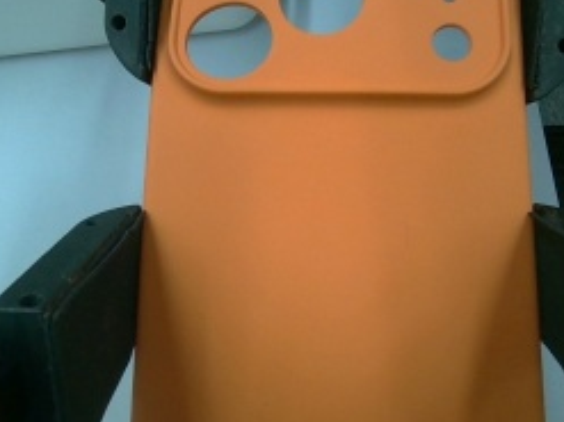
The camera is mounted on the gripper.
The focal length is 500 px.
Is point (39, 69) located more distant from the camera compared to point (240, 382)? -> yep
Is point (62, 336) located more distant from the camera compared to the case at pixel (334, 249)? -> nope
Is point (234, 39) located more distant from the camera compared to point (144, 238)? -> yep
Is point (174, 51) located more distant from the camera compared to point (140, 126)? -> nope
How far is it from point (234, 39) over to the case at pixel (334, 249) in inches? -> The vector from point (234, 39) to the case at pixel (334, 249) has a length of 8 in.
